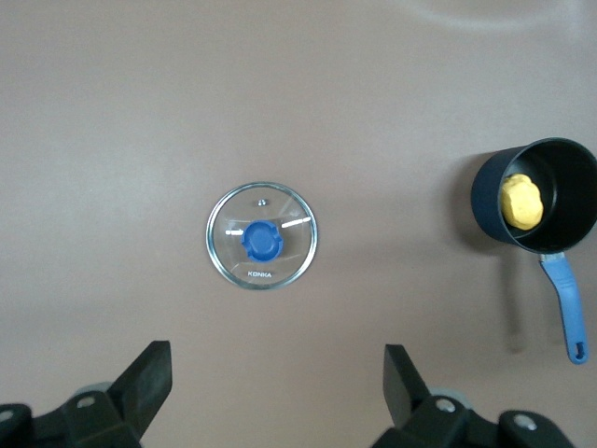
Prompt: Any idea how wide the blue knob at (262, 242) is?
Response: 0.05 m

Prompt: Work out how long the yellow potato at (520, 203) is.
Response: 0.08 m

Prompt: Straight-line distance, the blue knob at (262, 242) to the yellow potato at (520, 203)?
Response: 0.39 m

